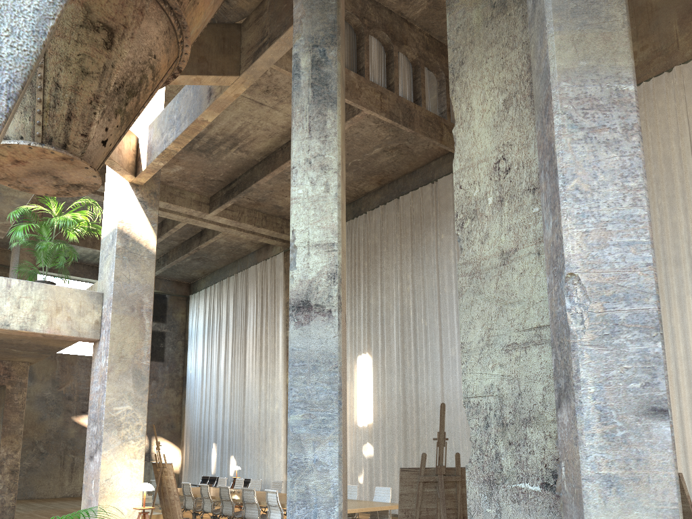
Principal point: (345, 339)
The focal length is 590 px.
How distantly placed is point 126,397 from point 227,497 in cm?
429

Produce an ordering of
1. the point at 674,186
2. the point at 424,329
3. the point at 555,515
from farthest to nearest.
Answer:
1. the point at 424,329
2. the point at 674,186
3. the point at 555,515

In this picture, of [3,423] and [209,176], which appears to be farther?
[209,176]

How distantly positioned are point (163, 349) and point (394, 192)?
46.4 ft

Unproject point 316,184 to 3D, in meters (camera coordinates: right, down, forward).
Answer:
(-0.19, -0.99, 3.78)

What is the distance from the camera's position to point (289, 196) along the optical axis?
18.1 metres

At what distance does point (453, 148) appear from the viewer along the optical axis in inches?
561

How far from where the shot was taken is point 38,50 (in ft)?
4.65

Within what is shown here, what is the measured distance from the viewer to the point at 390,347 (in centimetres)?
1622

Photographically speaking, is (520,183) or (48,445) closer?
(520,183)

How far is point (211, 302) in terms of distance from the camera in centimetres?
2511

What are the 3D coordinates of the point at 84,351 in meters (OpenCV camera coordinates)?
(-21.96, 1.00, 49.80)

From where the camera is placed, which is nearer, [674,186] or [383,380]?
[674,186]

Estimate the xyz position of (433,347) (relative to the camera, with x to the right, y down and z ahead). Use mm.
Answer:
(2211, 182, 15001)

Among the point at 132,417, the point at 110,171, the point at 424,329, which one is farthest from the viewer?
the point at 424,329

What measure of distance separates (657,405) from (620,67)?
133 centimetres

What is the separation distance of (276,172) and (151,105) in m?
6.22

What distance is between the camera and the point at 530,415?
3.14 m

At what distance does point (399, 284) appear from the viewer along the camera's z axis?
16.1 meters

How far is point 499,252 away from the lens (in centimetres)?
342

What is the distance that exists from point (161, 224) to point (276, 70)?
940 cm

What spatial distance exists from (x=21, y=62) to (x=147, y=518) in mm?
7427

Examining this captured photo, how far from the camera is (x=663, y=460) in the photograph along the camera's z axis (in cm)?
205
